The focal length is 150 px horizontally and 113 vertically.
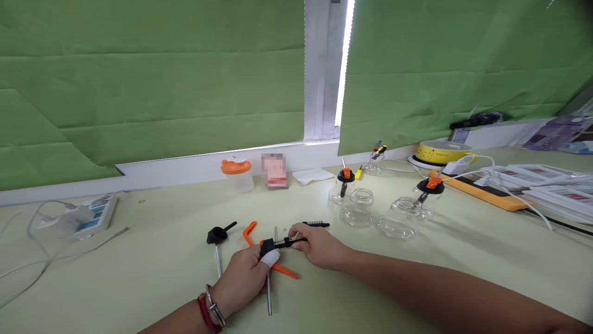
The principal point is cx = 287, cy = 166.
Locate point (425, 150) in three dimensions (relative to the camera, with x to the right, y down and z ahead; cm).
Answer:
(55.3, -8.7, 59.5)

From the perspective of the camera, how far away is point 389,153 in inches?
27.44

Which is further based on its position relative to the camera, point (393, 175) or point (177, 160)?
point (393, 175)

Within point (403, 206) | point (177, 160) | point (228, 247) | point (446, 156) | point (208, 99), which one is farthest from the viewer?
point (446, 156)

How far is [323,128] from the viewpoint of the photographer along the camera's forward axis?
0.623 metres

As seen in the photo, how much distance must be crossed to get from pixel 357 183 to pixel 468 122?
2.257 feet

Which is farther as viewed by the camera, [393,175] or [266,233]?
[393,175]

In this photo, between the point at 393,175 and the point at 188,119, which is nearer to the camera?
the point at 188,119

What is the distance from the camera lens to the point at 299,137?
1.869 feet

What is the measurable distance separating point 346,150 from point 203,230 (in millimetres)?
604

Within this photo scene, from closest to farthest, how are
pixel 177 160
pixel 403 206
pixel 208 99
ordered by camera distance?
1. pixel 403 206
2. pixel 208 99
3. pixel 177 160

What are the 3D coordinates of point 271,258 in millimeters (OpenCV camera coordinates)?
(-29, 208, 253)

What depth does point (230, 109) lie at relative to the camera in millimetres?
457

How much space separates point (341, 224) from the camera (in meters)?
0.362

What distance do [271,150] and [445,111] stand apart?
77.7 cm

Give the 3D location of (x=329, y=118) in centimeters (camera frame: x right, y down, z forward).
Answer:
(17.1, -26.2, 60.9)

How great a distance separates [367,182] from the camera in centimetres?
52.1

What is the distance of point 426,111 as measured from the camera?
0.599m

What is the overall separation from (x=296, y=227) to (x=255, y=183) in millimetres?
300

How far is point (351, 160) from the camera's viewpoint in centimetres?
63.8

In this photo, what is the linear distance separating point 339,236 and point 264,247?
166 mm

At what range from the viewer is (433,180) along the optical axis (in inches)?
12.61

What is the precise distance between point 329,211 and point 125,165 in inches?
28.01
